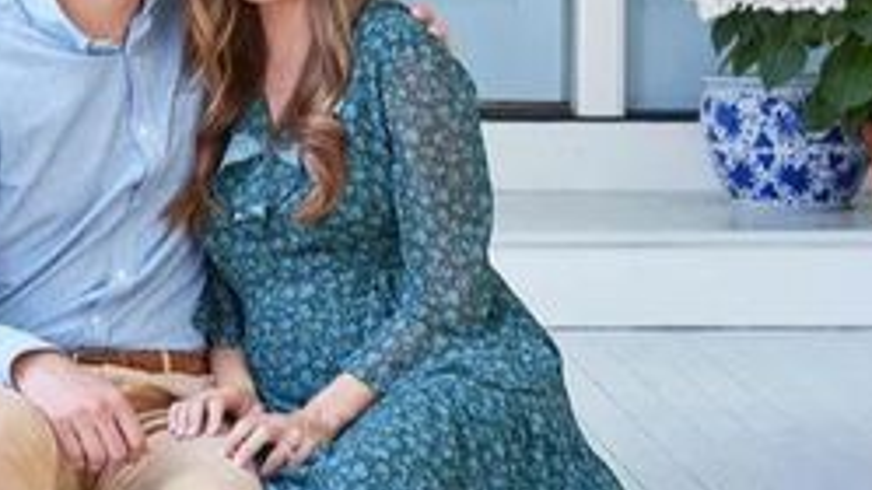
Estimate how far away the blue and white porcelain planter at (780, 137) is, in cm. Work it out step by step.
Edge pixels: (707, 148), (862, 149)
Physical size ≈ 27.7 cm
Apparent size = sqrt((862 - 707)^2 + (149 - 148)^2) = 155 px
Focal length ≈ 3000 px
Distance = focal length * physical size / apparent size = 3000 * 27.7 / 155 = 536.1 cm
